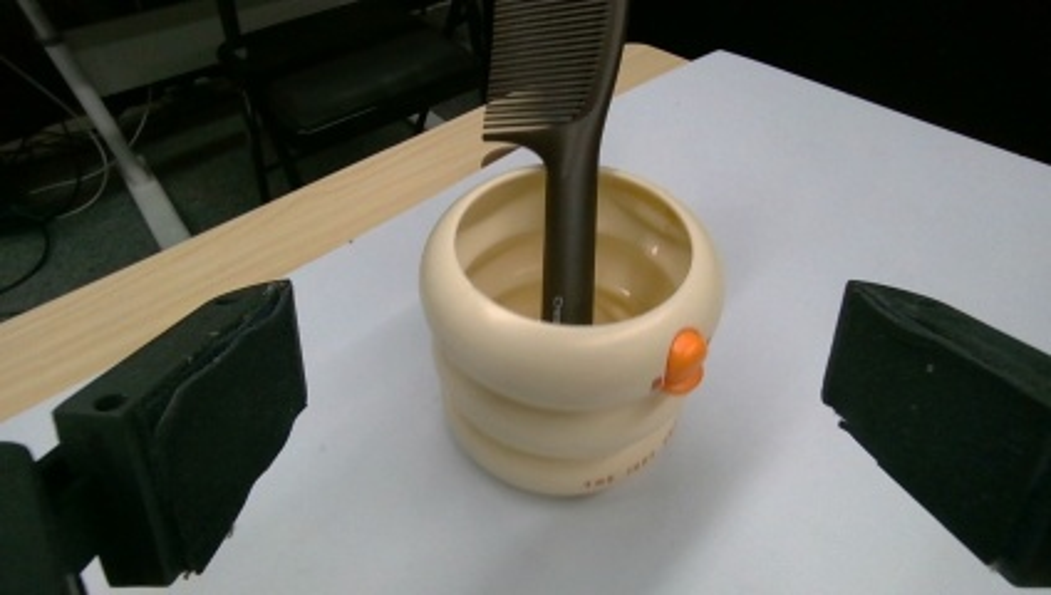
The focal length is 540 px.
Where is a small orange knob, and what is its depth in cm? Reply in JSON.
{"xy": [680, 360], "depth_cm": 15.5}
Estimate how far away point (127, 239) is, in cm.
130.4
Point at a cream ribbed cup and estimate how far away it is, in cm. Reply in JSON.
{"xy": [571, 360], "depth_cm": 15.2}
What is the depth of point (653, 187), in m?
0.195
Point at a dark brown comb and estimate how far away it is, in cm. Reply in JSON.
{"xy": [563, 137], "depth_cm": 17.8}
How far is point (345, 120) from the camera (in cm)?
88.4
